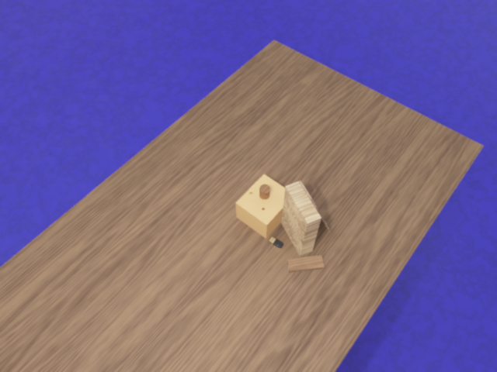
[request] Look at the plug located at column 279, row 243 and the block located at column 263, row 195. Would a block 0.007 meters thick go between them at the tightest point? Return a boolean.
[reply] True
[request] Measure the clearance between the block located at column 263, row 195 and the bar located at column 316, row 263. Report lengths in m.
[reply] 0.076
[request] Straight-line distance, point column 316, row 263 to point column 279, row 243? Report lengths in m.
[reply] 0.100
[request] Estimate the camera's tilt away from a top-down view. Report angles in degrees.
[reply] 34
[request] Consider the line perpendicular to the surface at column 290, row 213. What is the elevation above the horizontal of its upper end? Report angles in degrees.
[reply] 0
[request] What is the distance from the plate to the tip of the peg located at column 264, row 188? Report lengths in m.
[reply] 0.030
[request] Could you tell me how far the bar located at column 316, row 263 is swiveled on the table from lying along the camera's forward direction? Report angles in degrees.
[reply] 84
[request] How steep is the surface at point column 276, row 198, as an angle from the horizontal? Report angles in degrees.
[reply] 0
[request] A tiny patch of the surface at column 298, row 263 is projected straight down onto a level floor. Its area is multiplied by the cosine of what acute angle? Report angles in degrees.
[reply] 0
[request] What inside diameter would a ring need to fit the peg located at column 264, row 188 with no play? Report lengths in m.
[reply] 0.025
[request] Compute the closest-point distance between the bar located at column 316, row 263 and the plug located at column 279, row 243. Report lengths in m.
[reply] 0.034
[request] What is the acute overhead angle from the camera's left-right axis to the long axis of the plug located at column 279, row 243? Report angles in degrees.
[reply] 34
